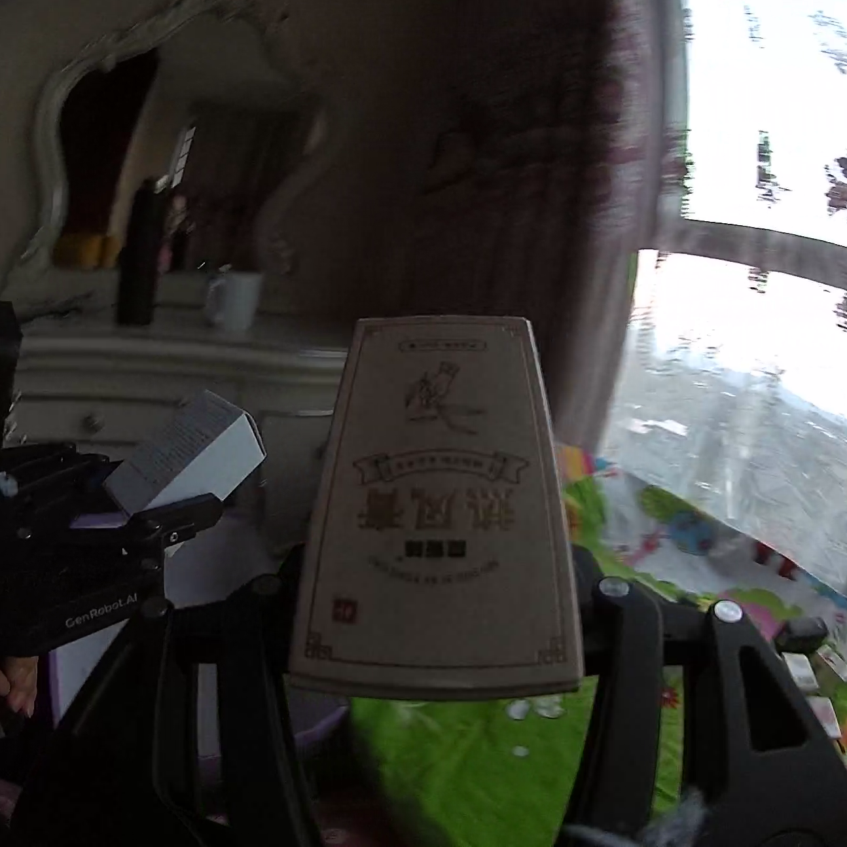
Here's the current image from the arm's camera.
<question>Using depth, how far is the grey-white box seen at (194, 448) from the tan cardboard box seen at (436, 514), in inches?</question>
<answer>5.7 inches.</answer>
<question>Can the hand, opened 4.1 inches, get around the tan cardboard box seen at (436, 514)?</question>
<answer>Yes.</answer>
<question>Can you tell how far the grey-white box seen at (194, 448) is from the camera, in inches?</question>
<answer>6.5 inches.</answer>
<question>the depth at the tan cardboard box seen at (436, 514), in inches?</question>
<answer>3.2 inches.</answer>
